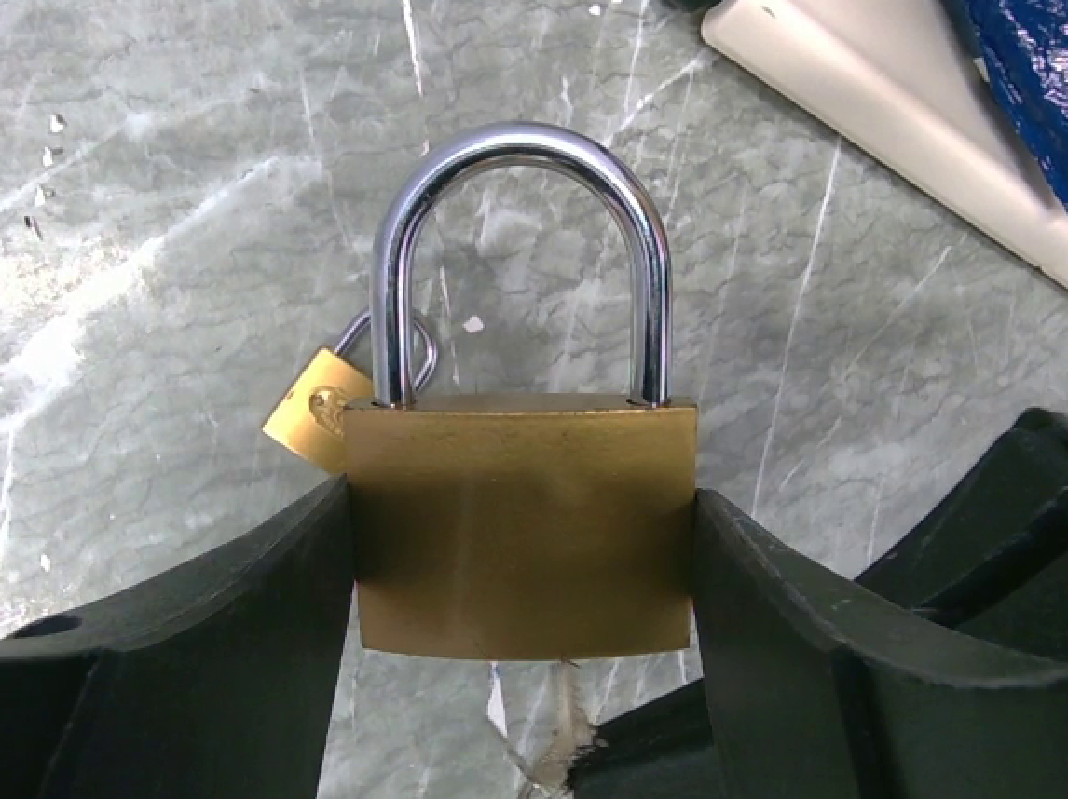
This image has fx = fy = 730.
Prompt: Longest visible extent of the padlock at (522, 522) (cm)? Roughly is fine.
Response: 10 cm

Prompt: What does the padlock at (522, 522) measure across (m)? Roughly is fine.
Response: 0.06 m

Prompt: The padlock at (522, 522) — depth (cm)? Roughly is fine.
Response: 14 cm

